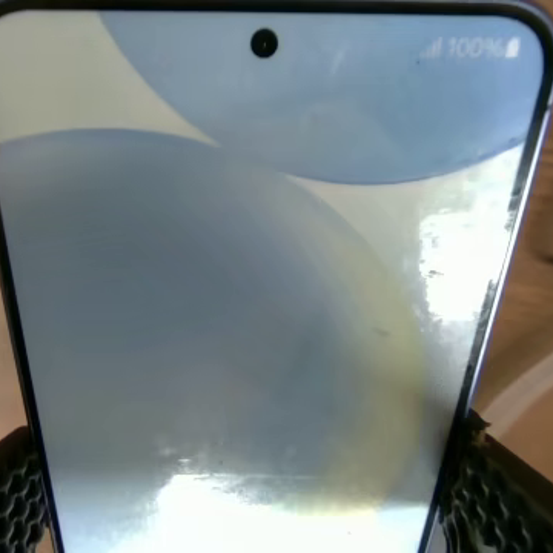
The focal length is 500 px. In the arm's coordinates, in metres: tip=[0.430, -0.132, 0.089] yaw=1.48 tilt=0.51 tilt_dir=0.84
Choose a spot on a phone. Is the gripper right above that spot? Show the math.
Phone: pixel (258, 158)
Going straight down, the gripper lands at: (218, 454)
Gap right in the image ~ 0.010 m
Gap up in the image ~ 0.056 m
Image right, in the arm's axes = (cos(yaw), sin(yaw)) = (cos(1.48), sin(1.48)) = (0.091, 0.996)
Image up, in the arm's axes = (-sin(yaw), cos(yaw)) = (-0.996, 0.091)
Move = gap right * image right + gap up * image up = 0.010 * (0.091, 0.996) + 0.056 * (-0.996, 0.091) = (-0.055, 0.015) m
Goal = tip + move = (0.430, -0.132) + (-0.055, 0.015) = (0.375, -0.117) m
Distance to move = sqrt((-0.055)**2 + 0.015**2) = 0.057 m
Lined up (within 0.02 m)? 0.057 >= 0.02, so no
